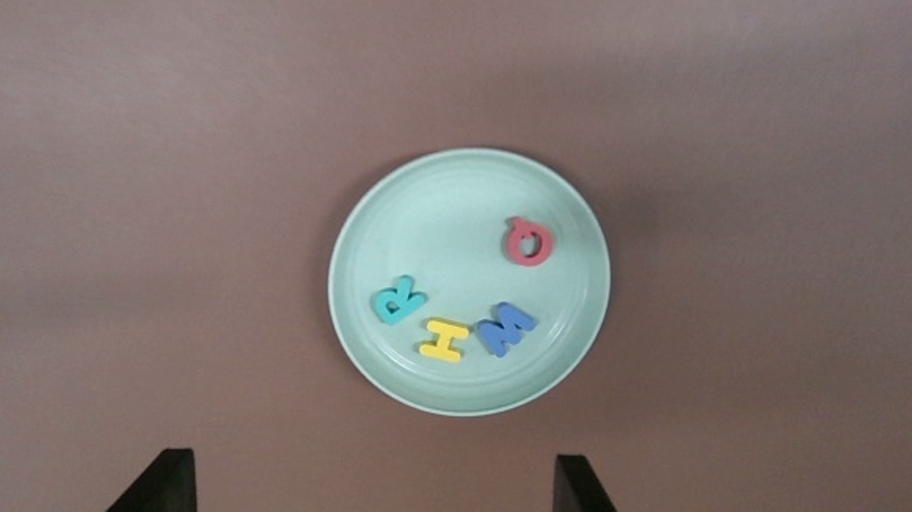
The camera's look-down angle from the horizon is 72°.
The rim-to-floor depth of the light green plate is 0.024 meters.
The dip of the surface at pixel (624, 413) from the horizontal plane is 0°.
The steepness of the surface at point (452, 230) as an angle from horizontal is 0°.
